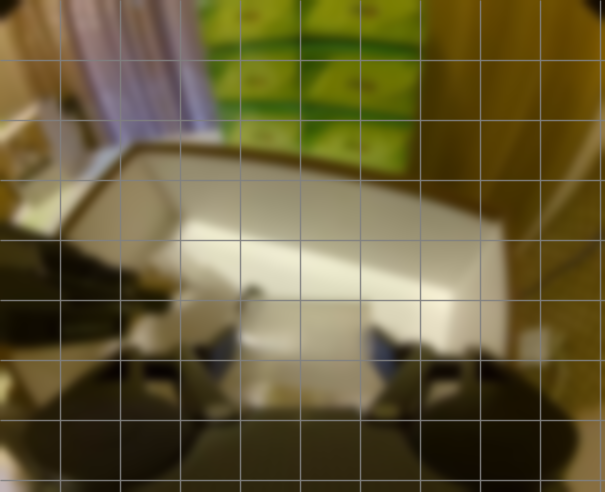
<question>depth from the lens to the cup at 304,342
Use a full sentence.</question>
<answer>The camera is separated from the cup at 304,342 by 0.127 metres.</answer>
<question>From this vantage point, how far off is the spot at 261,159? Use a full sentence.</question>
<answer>The camera is separated from the spot at 261,159 by 0.209 metres.</answer>
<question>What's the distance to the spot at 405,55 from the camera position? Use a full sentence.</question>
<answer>The distance from the camera to the spot at 405,55 is 0.219 metres.</answer>
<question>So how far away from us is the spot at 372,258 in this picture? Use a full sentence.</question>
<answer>The estimated depth of the spot at 372,258 from the camera is 0.260 metres.</answer>
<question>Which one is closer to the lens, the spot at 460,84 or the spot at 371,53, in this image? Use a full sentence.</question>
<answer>Comparing how far the spot at 460,84 and the spot at 371,53 are from the camera, the nearer is the spot at 371,53.</answer>
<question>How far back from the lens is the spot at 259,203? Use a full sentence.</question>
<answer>The spot at 259,203 appears at a camera distance of 0.253 metres.</answer>
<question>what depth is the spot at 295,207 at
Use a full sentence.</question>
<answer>The spot at 295,207 appears at a camera distance of 0.240 metres.</answer>
